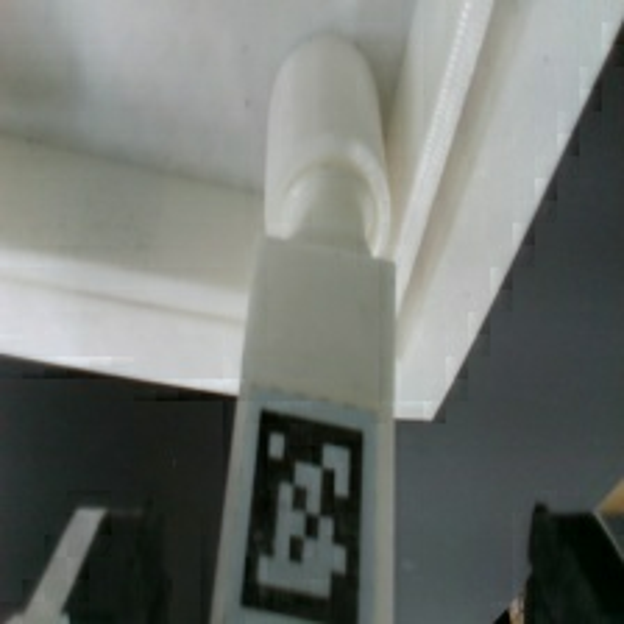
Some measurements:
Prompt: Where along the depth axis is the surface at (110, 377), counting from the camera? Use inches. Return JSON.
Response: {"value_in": 7.4}

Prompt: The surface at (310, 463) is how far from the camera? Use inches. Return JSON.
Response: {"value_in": 3.1}

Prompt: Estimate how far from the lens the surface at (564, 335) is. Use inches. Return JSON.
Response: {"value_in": 7.4}

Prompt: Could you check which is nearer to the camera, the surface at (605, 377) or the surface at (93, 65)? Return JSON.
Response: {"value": "surface at (93, 65)"}

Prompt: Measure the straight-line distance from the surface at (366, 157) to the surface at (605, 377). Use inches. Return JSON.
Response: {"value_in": 6.3}

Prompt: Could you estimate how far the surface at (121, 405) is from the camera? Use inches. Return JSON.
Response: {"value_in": 7.8}

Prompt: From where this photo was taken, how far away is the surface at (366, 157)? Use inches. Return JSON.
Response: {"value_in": 4.2}

